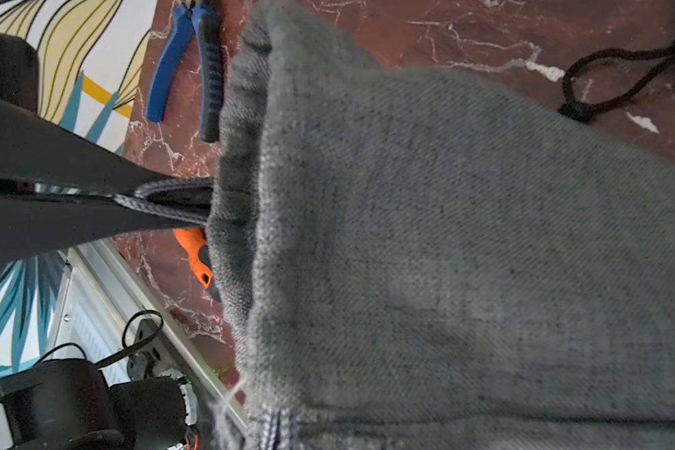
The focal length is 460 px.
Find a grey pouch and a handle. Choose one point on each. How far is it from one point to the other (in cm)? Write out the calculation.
Grey pouch: at (560, 353), depth ≈ 11.6 cm
Handle: at (181, 33), depth ≈ 43.2 cm
Gap across the image ≈ 30.4 cm
Depth gap = 43.2 - 11.6 = 31.6 cm
Distance = sqrt(gap across the image^2 + depth gap^2) = sqrt(30.4^2 + 31.6^2) = 43.8 cm
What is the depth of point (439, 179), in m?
0.12
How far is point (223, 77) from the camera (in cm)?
41.3
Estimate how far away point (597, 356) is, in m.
0.12
